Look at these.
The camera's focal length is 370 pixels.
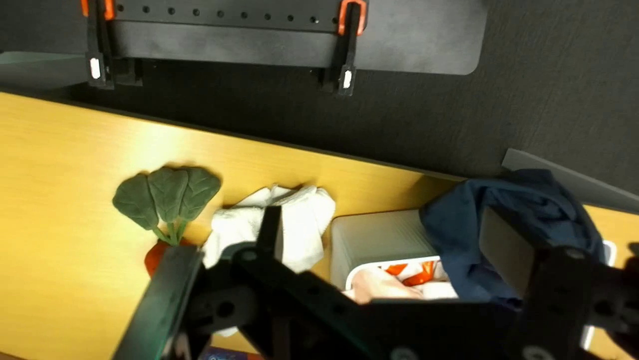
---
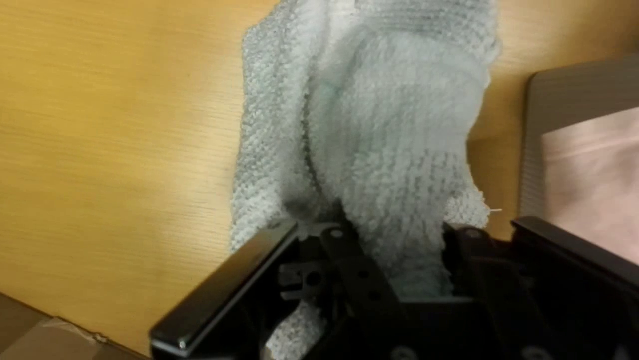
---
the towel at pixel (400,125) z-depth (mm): 137
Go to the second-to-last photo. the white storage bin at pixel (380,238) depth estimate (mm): 534
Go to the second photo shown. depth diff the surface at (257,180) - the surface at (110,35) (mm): -165
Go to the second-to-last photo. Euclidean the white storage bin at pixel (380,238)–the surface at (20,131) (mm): 511
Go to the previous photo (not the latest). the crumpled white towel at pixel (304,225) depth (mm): 564
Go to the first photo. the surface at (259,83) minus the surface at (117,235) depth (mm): 674
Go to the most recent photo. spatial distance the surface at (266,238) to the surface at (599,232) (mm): 221
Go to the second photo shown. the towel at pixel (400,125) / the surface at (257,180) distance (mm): 78
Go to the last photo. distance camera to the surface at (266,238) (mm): 120
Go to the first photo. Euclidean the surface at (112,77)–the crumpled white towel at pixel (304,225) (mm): 321
